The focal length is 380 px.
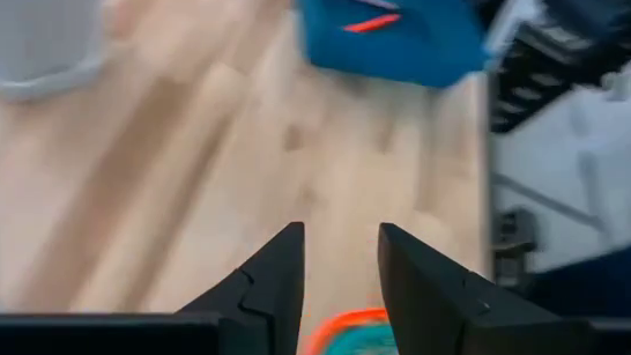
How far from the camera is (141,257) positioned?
0.970ft

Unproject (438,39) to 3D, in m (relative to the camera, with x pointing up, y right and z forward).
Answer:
(0.216, 0.194, 0.588)

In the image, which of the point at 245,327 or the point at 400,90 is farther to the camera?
the point at 400,90

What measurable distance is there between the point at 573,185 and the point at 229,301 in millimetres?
2475

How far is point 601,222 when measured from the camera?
79.02 inches

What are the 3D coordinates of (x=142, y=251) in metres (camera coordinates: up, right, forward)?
(-0.059, -0.138, 0.298)

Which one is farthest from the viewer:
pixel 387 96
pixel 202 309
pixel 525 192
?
pixel 525 192

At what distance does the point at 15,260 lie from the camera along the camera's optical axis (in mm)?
263

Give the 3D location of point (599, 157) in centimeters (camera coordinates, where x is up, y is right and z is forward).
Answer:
(12.1, 174.9, 229.4)

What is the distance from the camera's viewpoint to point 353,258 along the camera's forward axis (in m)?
0.365

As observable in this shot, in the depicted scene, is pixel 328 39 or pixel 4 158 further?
pixel 328 39

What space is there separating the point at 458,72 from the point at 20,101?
48.9 cm

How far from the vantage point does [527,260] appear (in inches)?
15.40

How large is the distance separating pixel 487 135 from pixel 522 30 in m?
0.294

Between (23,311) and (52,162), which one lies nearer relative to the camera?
(23,311)

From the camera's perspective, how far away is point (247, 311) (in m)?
0.059

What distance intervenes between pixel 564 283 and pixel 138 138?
1.408 ft

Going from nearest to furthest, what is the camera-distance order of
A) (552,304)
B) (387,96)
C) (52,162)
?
(52,162) < (552,304) < (387,96)

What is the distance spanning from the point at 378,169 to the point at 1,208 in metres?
0.344

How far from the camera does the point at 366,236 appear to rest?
382 millimetres

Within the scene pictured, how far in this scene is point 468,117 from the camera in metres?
0.538

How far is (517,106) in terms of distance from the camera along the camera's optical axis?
781mm

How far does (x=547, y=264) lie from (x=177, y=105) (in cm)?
41.8
